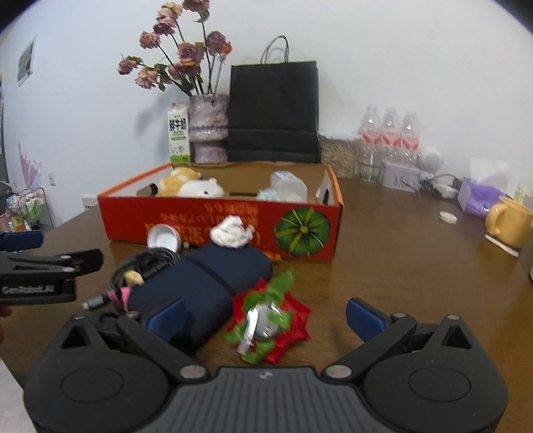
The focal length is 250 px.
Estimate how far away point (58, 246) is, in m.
0.32
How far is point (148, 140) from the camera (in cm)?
87.5
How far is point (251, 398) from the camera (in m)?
0.05
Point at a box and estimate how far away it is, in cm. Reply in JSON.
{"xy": [291, 230], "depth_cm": 26.8}
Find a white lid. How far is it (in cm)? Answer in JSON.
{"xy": [162, 236], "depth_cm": 28.7}
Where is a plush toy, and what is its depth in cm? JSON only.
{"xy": [195, 188], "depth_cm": 40.7}
